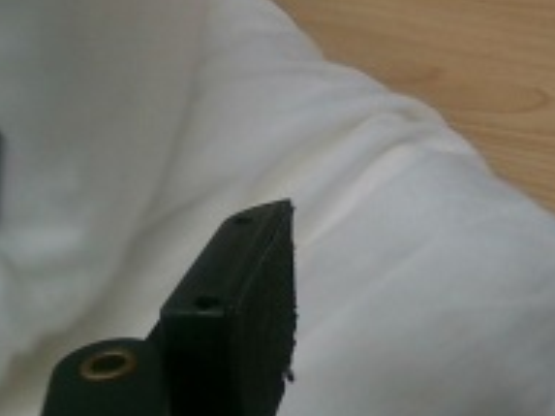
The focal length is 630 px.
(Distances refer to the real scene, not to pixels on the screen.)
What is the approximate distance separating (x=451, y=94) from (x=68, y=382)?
0.181m

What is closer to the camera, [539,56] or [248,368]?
[248,368]

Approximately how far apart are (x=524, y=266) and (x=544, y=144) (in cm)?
6.5

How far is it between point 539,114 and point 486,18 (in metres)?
0.058

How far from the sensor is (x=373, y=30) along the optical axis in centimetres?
25.4

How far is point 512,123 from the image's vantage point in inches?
7.88

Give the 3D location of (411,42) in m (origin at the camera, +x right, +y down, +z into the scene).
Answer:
(0.052, -0.064, 0.242)

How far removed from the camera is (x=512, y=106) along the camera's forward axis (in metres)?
0.205

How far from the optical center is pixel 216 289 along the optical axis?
0.076 metres

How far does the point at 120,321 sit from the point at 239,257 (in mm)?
111

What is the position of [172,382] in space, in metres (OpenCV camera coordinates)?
(-0.011, 0.020, 0.073)

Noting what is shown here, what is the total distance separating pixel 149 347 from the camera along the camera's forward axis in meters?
0.072

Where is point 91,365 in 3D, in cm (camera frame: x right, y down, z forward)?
(-1.9, 1.7, 7.0)

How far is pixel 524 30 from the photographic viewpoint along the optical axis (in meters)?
0.228

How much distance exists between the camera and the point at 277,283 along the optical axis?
0.092m

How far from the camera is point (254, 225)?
0.093 metres

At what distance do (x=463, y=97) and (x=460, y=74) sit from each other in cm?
1.3

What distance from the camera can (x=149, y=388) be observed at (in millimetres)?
66

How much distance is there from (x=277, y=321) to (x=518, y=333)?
63 mm
